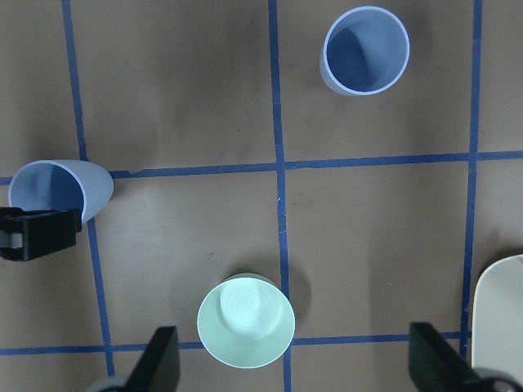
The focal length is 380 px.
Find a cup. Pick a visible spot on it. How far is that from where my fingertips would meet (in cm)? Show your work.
Where the fingertips would meet: pixel (291, 333), depth ~ 16.0 cm
Cup: pixel (60, 184), depth ~ 44.6 cm
Ahead = object depth - fingertip depth = 44.6 - 16.0 = 28.6 cm
Right of the fingertips ~ -24.9 cm
Down from the fingertips ~ -7.3 cm
Distance = sqrt(ahead**2 + right**2 + down**2) = sqrt(28.6**2 + (-24.9)**2 + (-7.3)**2) = 38.6 cm
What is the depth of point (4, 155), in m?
0.477
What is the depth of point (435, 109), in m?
0.455
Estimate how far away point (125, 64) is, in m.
0.453
